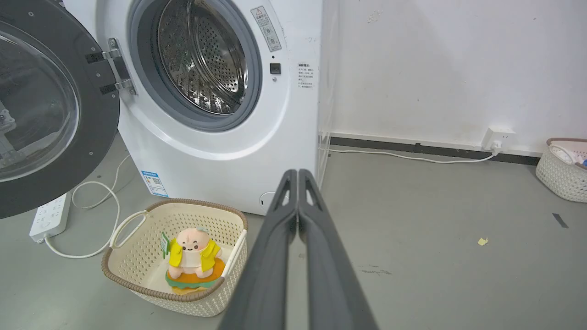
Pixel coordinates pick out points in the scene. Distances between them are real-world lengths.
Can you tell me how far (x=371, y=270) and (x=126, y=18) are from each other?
858mm

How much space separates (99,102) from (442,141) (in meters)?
1.22

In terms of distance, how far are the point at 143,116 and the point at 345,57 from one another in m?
0.75

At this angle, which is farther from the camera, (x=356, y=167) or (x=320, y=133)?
(x=356, y=167)

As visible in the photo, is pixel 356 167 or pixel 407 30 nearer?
pixel 407 30

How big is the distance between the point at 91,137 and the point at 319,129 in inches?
21.77

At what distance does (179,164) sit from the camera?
0.69 m

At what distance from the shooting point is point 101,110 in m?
0.54

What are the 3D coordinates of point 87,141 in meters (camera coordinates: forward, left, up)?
(0.529, 0.493, 0.050)

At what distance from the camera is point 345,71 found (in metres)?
0.93

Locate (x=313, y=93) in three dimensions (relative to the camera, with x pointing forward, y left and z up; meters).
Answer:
(0.457, -0.044, 0.139)

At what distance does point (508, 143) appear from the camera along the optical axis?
0.89 m

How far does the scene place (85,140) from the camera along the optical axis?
0.53 m

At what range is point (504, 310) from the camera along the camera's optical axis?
49.6 centimetres

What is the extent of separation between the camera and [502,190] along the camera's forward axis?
819 millimetres

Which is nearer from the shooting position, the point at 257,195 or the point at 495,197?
the point at 257,195

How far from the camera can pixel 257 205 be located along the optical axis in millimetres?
702

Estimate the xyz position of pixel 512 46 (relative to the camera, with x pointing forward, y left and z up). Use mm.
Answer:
(734, -763, 399)

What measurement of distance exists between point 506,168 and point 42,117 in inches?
59.82

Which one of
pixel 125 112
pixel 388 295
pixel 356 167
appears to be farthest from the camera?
pixel 356 167

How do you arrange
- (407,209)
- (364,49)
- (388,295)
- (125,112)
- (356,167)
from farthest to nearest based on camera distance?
(356,167) > (364,49) > (407,209) > (125,112) > (388,295)

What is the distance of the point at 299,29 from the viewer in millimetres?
399

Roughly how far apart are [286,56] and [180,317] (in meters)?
0.63
